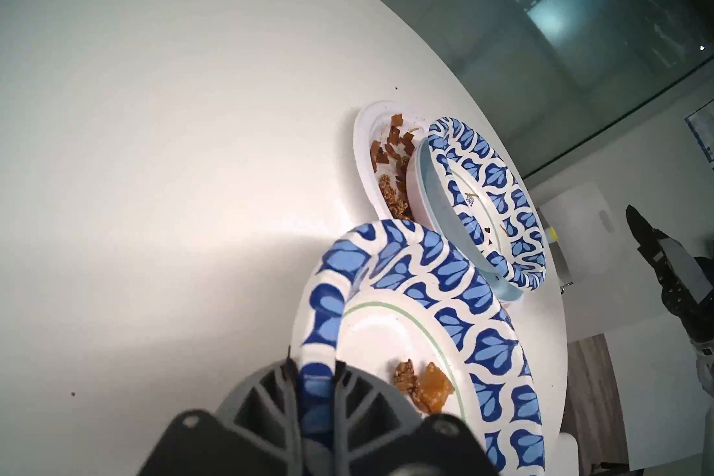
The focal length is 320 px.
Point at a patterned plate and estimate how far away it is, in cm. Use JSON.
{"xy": [490, 204], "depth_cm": 35.1}
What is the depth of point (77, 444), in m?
0.104
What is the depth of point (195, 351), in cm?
14.5
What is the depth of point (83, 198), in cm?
13.9
